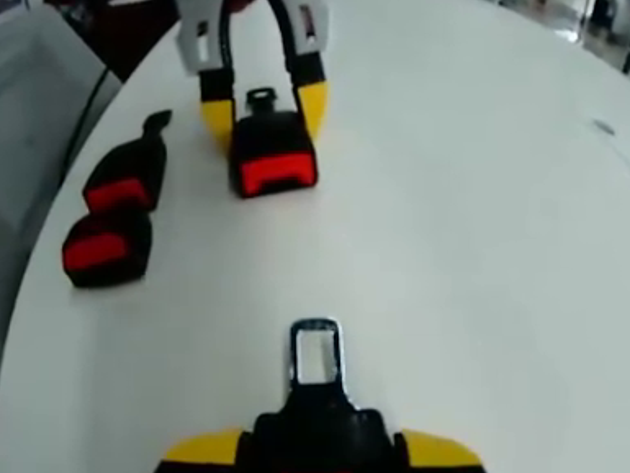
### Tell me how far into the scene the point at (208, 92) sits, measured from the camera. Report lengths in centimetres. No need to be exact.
21

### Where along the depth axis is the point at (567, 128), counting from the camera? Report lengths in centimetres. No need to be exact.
30

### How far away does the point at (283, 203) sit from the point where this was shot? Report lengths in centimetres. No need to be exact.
21

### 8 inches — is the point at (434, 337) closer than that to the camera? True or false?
True

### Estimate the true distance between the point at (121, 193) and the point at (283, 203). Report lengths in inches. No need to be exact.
4

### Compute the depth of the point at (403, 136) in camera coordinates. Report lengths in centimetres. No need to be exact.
26

